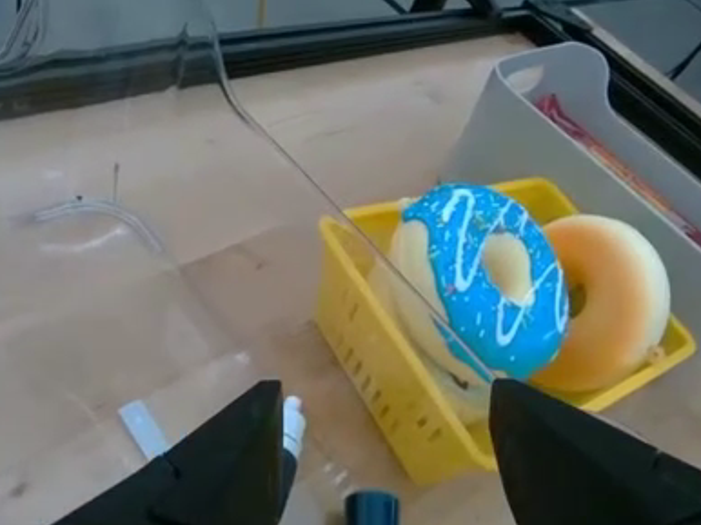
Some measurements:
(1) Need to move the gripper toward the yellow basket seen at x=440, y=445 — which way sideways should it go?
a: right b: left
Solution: a
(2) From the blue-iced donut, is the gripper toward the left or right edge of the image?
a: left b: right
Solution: a
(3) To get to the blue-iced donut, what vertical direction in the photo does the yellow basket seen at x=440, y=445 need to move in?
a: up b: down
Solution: a
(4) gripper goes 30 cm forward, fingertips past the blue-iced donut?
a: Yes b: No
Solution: a
